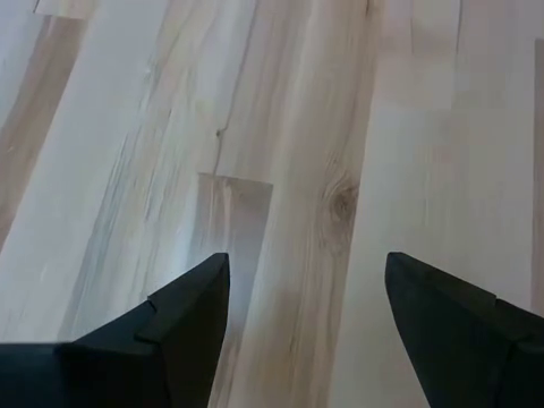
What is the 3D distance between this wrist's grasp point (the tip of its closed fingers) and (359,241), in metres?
0.080

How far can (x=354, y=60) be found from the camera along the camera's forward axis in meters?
0.211

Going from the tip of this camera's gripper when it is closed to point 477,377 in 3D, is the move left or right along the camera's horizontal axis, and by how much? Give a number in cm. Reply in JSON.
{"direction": "right", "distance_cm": 2.7}

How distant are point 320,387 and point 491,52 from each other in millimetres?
204

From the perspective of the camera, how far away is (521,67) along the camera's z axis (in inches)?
8.10

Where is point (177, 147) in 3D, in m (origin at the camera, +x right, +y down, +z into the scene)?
(-0.051, -0.030, 0.199)

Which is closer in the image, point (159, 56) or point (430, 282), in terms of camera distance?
point (430, 282)

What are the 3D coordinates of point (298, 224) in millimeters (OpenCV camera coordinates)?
(13, 11, 185)

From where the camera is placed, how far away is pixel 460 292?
0.077 metres

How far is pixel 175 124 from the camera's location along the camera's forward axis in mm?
203

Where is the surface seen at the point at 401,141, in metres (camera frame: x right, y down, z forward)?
(0.069, -0.034, 0.196)

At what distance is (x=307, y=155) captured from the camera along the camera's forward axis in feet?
0.641

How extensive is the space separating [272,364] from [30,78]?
210mm

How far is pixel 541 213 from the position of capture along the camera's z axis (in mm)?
182

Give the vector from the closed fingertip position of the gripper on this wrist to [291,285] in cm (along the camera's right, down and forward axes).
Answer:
(-0.1, 1.9, 6.8)

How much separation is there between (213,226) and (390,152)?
0.100 m

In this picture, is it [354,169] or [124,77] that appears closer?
[354,169]

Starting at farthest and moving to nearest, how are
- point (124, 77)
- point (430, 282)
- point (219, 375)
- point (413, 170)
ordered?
point (124, 77), point (413, 170), point (219, 375), point (430, 282)

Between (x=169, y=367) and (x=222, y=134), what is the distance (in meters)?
0.154

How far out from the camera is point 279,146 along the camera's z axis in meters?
0.197

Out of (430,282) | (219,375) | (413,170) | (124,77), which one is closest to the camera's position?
(430,282)

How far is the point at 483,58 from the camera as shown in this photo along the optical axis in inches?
8.20

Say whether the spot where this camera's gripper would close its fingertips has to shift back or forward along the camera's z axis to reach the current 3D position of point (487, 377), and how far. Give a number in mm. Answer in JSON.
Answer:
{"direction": "back", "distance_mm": 46}

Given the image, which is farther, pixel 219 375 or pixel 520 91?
pixel 520 91

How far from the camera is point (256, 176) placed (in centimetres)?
19.3

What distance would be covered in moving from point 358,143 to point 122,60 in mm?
145

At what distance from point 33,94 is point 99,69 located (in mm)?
40
